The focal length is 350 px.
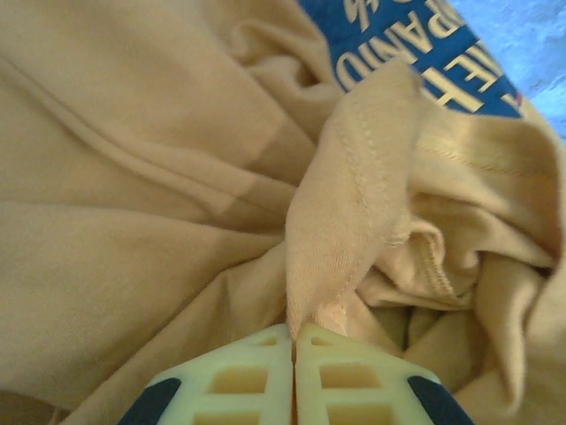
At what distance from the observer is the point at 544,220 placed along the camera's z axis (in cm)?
10.9

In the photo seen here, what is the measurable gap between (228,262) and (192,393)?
0.161 ft

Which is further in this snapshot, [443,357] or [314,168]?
[443,357]

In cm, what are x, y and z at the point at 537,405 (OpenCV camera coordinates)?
(7.2, 5.6, 10.0)

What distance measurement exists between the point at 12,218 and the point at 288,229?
0.219ft

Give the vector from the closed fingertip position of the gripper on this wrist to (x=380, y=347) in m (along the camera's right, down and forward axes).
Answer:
(0.034, 0.016, 0.038)

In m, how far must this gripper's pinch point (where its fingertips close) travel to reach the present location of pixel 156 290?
0.040

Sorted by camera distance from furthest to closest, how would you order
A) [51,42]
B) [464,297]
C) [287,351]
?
[464,297] > [51,42] > [287,351]

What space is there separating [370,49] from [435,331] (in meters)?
0.128

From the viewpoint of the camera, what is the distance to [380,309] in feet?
0.447

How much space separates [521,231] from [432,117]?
0.047 meters

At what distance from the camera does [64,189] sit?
0.313 feet

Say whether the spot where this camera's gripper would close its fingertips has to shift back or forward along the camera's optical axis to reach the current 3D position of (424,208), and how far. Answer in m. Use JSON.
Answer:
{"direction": "forward", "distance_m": 0.026}

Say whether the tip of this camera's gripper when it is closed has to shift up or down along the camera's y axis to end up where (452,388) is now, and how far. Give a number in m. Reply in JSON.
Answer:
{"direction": "down", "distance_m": 0.024}

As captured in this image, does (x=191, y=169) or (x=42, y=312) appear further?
(x=191, y=169)

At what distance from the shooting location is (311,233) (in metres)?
0.085

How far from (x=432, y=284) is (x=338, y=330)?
0.140 feet

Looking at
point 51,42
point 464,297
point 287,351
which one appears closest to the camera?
point 287,351

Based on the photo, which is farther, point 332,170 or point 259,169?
point 259,169

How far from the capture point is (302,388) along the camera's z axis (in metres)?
0.061

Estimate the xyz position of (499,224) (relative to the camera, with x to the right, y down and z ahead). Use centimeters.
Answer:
(6.7, 0.4, 10.9)

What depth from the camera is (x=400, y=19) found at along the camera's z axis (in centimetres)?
17.3

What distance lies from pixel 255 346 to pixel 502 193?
9.3cm

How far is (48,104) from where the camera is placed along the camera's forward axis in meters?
0.093

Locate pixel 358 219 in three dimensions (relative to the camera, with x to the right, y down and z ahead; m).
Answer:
(0.017, 0.001, 0.085)

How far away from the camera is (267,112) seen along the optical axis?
4.17 inches

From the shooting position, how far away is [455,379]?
0.381ft
